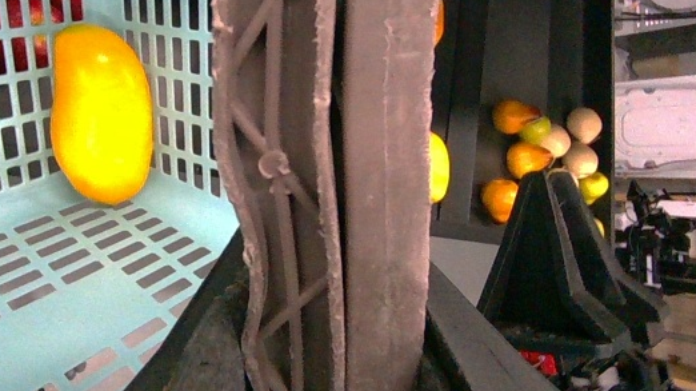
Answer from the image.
The length of the mango is about 0.113 metres.
Side to side, the width of the mango is about 0.062 metres.
